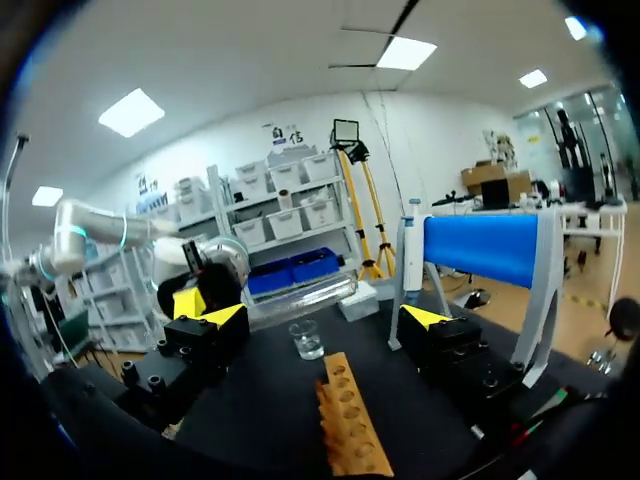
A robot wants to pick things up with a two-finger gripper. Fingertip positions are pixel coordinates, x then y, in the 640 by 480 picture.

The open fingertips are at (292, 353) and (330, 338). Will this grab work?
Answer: No

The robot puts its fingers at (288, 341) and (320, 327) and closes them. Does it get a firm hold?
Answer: Yes

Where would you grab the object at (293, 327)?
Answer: [[289, 342], [323, 331]]

